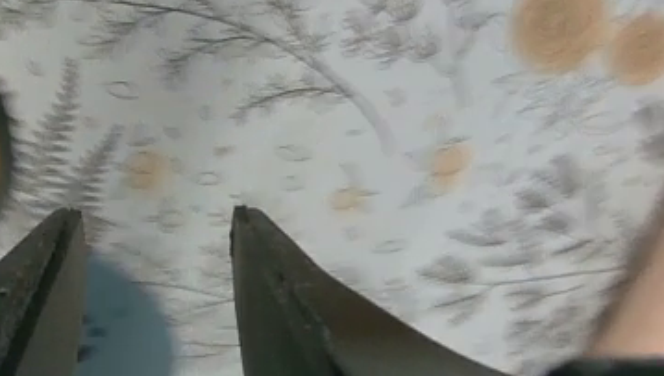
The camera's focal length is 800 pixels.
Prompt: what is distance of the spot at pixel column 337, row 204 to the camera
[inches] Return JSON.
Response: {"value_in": 12.0}

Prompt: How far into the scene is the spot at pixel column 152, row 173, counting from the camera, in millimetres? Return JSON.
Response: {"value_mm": 272}

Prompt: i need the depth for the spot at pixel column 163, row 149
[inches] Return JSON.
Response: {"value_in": 10.6}

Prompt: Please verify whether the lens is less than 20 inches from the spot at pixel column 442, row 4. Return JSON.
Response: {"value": true}

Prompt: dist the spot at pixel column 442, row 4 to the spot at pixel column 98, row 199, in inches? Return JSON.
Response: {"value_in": 5.5}

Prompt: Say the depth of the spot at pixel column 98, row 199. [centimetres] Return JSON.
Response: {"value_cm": 26.8}

